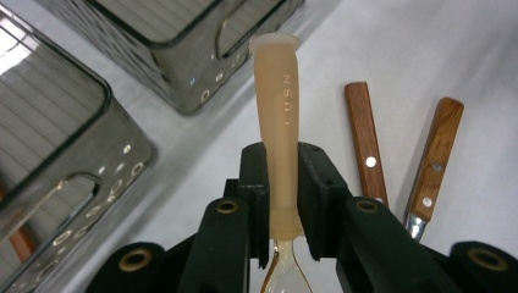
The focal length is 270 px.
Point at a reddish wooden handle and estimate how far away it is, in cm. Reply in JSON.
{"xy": [357, 90], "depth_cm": 19.2}
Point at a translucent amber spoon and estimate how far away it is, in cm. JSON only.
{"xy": [274, 47], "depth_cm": 9.1}
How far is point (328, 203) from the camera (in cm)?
7.2
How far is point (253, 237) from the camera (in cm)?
7.5
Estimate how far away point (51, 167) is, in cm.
9.8
